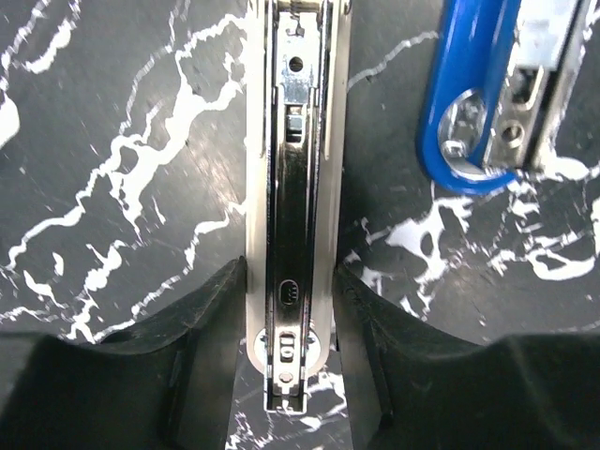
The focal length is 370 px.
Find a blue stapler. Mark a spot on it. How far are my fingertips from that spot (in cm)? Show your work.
Where the fingertips would meet: pixel (288, 274), depth ~ 14.9 cm
Blue stapler: pixel (507, 63), depth ~ 9.0 cm
Ahead = object depth - fingertip depth = 9.0 - 14.9 = -5.9 cm
Right of the fingertips ~ 5.5 cm
Down from the fingertips ~ -6.0 cm
Straight-line distance = sqrt(ahead**2 + right**2 + down**2) = sqrt((-5.9)**2 + 5.5**2 + (-6.0)**2) = 10.1 cm
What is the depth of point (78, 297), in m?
0.180
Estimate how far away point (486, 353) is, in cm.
4.0
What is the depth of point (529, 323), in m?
0.147
